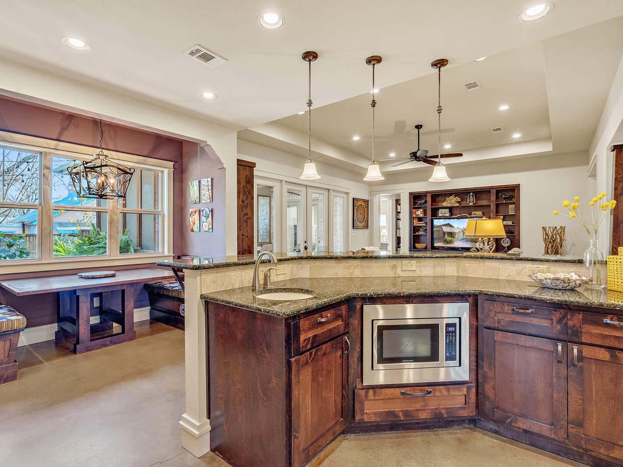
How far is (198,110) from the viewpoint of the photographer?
371cm

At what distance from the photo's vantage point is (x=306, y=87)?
3.19m

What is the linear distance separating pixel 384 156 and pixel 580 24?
17.2ft

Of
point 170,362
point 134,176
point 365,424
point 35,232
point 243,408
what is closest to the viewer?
point 243,408

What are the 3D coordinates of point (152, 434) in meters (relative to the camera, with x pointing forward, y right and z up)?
(2.11, -1.04, -1.31)

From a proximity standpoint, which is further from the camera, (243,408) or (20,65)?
(20,65)

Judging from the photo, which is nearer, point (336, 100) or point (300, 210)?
point (336, 100)

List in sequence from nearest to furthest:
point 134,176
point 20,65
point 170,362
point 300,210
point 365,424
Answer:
point 365,424
point 20,65
point 170,362
point 134,176
point 300,210

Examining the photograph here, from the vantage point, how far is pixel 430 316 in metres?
2.17

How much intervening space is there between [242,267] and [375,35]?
6.17ft

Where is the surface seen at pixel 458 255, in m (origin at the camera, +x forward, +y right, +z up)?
(2.85, 1.23, -0.18)

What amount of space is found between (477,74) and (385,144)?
2888mm

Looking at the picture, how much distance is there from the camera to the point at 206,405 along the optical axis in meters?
2.01

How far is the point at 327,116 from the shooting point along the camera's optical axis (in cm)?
479

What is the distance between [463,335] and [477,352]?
13 cm

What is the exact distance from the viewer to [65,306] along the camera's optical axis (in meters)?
3.86

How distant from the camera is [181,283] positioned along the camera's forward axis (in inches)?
123

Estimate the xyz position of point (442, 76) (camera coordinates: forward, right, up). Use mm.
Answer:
(3553, 1378, 1653)

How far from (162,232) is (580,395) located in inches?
203

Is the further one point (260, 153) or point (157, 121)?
point (260, 153)

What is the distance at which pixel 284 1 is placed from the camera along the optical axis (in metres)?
1.98

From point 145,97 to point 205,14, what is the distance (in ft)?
5.31

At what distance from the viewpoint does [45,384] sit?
8.97 ft
